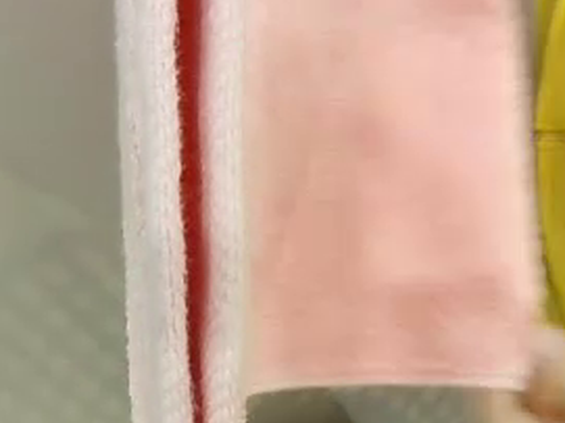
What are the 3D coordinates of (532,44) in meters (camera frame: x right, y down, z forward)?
(0.204, -0.137, 0.584)

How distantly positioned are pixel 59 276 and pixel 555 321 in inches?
16.36

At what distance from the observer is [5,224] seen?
480 millimetres

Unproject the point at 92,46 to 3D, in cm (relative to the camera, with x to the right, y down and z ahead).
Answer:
(-12.3, -11.2, 48.7)

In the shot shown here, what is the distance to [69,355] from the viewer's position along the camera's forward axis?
50.1 centimetres

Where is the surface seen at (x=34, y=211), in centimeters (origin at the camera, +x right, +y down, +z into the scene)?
(-16.4, -0.2, 48.5)

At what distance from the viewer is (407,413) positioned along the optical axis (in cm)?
58.4

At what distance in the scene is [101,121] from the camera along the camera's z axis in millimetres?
494

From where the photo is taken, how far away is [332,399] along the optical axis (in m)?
0.56

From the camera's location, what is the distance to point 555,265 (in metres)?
0.59

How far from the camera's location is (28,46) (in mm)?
474

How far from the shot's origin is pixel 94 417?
51.0cm

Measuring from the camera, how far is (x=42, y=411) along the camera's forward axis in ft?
1.64
